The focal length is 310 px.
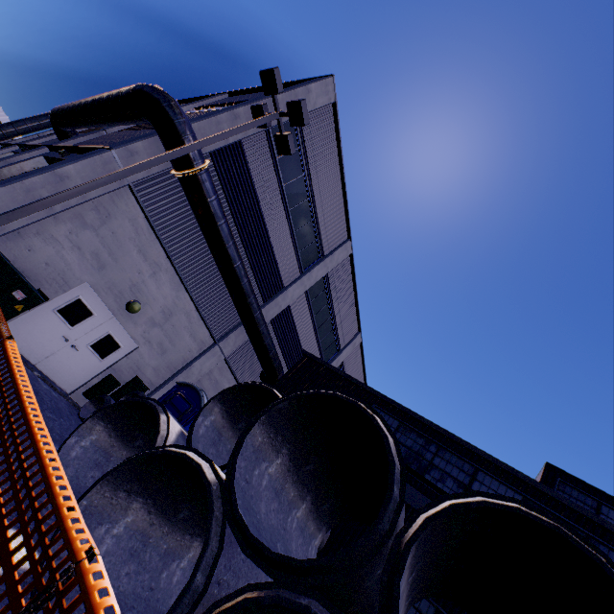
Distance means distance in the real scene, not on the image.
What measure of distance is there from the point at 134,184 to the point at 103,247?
217 cm

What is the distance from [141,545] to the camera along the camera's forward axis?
4.49m

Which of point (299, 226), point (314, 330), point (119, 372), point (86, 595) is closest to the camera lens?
point (86, 595)

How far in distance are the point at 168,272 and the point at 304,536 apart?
9142mm

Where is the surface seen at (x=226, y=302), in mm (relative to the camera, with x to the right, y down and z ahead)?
(-3527, -190, 13516)

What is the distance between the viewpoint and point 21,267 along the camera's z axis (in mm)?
8148

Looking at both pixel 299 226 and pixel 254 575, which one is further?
pixel 299 226

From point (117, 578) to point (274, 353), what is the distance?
10878 mm

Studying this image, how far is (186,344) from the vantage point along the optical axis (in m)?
12.7

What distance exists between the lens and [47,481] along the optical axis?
1.99 m

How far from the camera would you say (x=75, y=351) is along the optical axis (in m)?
9.85

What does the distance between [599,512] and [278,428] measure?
13306 millimetres

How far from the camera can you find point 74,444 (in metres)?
5.53

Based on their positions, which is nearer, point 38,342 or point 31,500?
point 31,500

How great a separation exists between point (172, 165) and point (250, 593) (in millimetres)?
10120

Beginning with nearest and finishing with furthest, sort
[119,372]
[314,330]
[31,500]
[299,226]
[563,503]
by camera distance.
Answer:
1. [31,500]
2. [563,503]
3. [119,372]
4. [299,226]
5. [314,330]

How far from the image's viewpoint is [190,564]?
5.54m

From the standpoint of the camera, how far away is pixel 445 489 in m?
9.35

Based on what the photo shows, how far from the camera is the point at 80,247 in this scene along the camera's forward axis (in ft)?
29.4

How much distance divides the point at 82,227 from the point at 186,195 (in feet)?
10.0

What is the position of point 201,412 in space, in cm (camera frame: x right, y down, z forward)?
(-210, 210, 615)

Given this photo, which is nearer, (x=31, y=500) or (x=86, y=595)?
(x=86, y=595)

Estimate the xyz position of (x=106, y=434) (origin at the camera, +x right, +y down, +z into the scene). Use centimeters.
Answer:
(-395, 250, 603)
